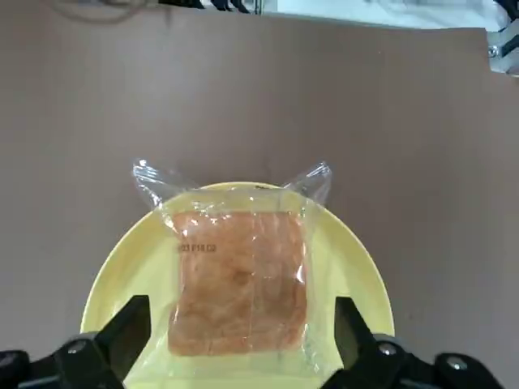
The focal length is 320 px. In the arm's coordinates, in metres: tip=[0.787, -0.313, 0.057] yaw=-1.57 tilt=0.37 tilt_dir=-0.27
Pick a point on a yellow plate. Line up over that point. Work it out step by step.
Yellow plate: pixel (138, 267)
Going straight down, the gripper lands at: (242, 295)
Error right in the image ≈ -0.067 m
Error up in the image ≈ 0.017 m
Image right, in the arm's axes = (cos(yaw), sin(yaw)) = (cos(-1.57), sin(-1.57)) = (0.001, -1.000)
Image up, in the arm's axes = (-sin(yaw), cos(yaw)) = (1.000, 0.001)
Move = error right * image right + error up * image up = -0.067 * (0.001, -1.000) + 0.017 * (1.000, 0.001) = (0.017, 0.067) m
Target = tip + move = (0.787, -0.313) + (0.017, 0.067) = (0.804, -0.246) m
Length of the move = sqrt(0.017^2 + 0.067^2) = 0.069 m
Lined up to begin with (within 0.02 m)? 0.069 >= 0.02, so no
